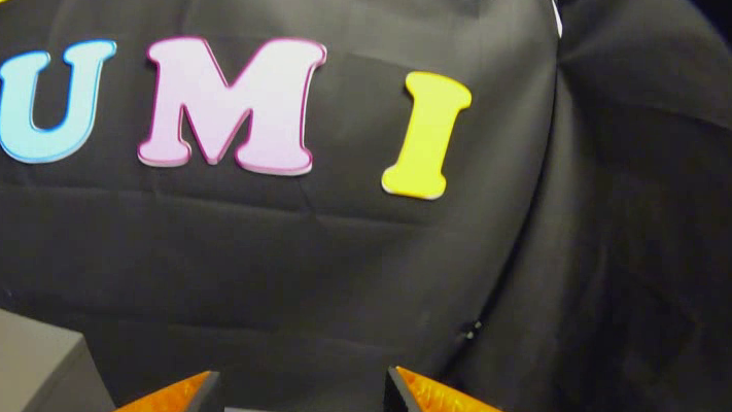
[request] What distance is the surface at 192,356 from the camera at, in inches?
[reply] Around 27.6 inches
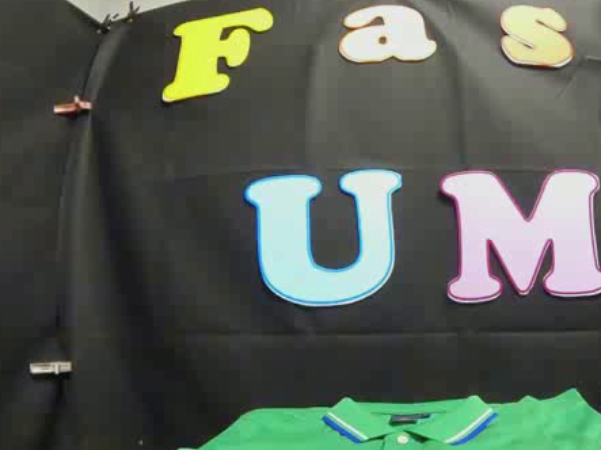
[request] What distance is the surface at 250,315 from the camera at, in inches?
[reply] Around 35.3 inches
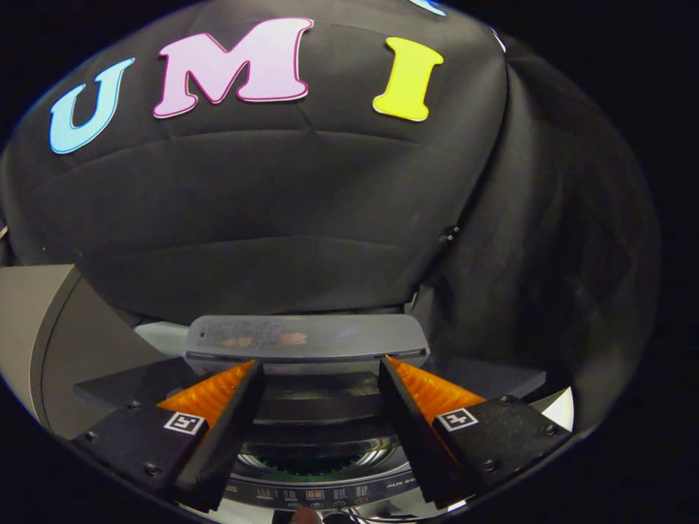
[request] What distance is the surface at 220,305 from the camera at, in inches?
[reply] Around 31.1 inches
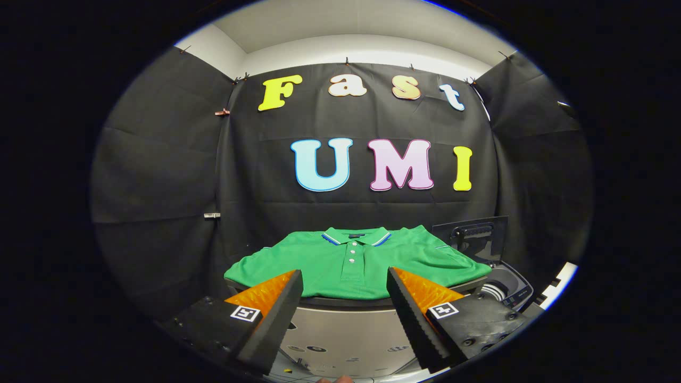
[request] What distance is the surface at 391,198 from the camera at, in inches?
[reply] Around 35.1 inches
